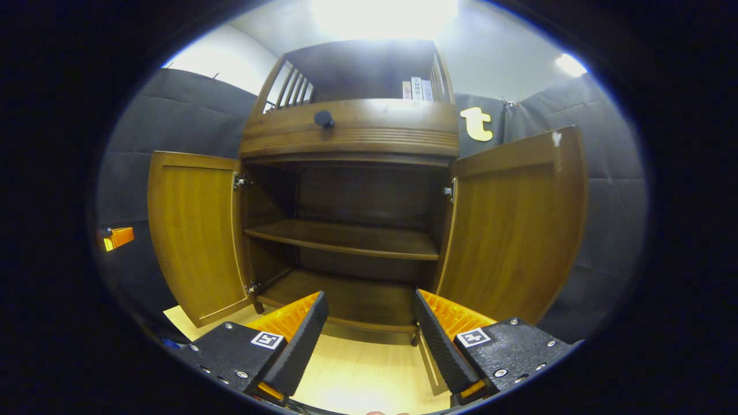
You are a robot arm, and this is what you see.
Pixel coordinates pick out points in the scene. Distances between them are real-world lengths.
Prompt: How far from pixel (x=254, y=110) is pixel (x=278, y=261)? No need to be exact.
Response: 59 cm.

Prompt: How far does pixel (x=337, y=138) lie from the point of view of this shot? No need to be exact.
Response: 36 cm.

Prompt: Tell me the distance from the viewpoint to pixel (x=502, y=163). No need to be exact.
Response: 18 cm.

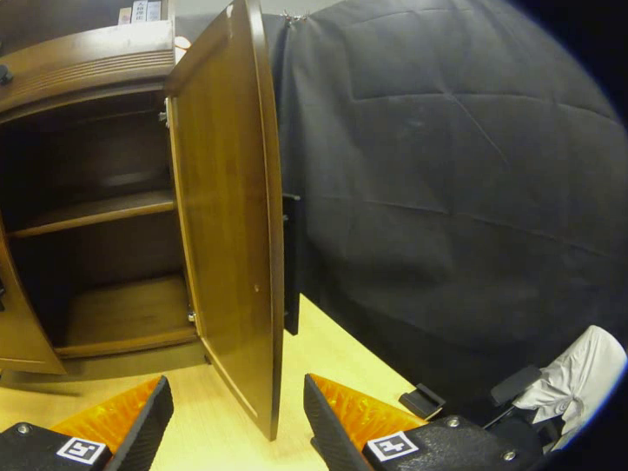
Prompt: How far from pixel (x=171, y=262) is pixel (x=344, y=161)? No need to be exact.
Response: 68 cm.

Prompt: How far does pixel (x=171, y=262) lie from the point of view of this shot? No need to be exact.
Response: 71 cm.

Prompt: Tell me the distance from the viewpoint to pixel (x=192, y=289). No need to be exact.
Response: 41 cm.

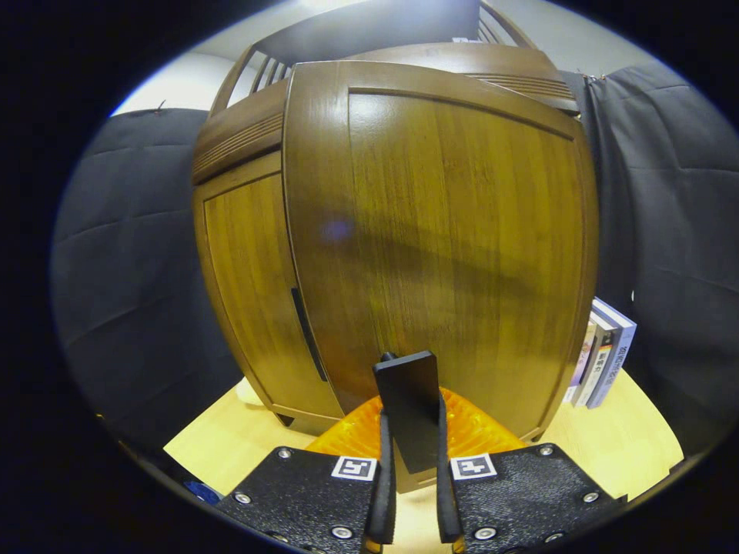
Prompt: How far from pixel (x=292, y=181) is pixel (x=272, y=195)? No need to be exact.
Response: 8 cm.

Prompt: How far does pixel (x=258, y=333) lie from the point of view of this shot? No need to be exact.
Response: 23 cm.

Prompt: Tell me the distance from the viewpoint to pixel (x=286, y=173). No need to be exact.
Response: 11 cm.

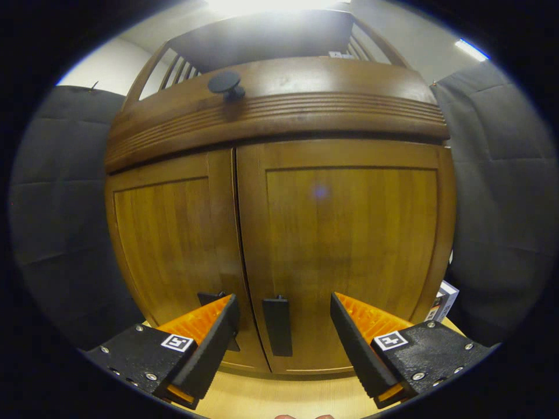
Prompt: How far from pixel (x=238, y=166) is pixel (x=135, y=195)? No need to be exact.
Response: 19 cm.

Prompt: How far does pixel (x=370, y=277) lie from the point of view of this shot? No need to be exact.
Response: 20 cm.

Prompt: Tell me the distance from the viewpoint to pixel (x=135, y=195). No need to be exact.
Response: 23 cm.

